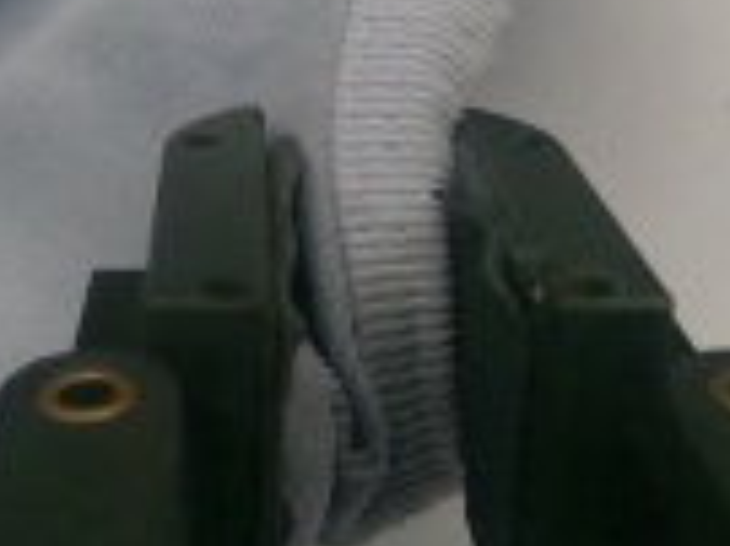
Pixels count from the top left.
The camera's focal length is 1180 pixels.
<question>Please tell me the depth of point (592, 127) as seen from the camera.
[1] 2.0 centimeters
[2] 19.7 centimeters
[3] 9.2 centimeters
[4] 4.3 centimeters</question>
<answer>2</answer>
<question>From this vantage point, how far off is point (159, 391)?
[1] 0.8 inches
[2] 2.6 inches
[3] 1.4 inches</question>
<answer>2</answer>
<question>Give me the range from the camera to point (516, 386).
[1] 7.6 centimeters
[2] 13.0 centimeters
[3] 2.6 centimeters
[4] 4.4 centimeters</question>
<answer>1</answer>
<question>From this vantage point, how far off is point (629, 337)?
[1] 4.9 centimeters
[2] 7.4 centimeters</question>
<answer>2</answer>
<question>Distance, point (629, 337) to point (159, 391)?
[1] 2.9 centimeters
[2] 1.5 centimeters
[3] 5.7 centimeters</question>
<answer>1</answer>
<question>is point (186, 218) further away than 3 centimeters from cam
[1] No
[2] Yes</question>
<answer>2</answer>
